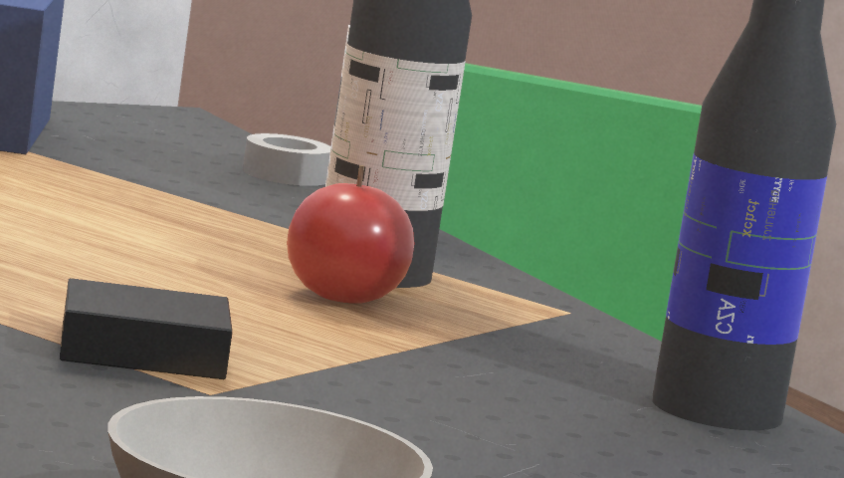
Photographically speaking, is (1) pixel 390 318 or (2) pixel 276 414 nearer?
(2) pixel 276 414

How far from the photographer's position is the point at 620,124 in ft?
9.02

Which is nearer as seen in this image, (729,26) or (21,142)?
(21,142)

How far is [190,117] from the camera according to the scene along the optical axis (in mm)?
1851

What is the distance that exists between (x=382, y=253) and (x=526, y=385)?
0.12m

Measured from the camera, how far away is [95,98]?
191.0 centimetres

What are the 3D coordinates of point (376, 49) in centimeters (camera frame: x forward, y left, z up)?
(145.3, 2.2, 9.4)

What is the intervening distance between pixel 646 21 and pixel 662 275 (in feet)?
7.75

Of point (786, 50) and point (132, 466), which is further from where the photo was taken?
point (786, 50)

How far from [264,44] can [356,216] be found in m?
3.29

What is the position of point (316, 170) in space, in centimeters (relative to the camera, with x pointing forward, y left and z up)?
(169.6, 6.1, 3.9)

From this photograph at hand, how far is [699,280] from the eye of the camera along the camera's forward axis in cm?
130.1

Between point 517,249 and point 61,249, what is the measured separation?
53.77 inches

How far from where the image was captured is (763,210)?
128.6cm

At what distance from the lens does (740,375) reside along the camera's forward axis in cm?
130.2

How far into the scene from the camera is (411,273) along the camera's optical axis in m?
1.48

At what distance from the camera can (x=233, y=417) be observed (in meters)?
1.09
